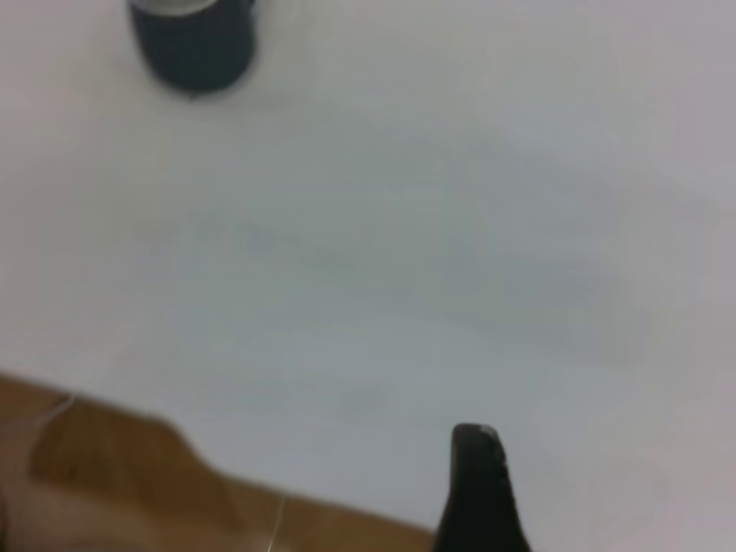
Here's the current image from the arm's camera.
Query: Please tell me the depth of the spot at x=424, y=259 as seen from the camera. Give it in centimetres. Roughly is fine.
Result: Around 52 cm.
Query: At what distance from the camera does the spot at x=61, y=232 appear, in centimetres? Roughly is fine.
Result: Around 53 cm.
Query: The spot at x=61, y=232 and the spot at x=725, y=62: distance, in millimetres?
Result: Around 549 mm.
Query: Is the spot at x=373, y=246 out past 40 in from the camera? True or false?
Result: False.
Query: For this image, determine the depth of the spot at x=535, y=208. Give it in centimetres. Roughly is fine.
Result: Around 54 cm.
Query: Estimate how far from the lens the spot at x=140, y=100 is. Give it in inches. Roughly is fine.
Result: Around 23 in.
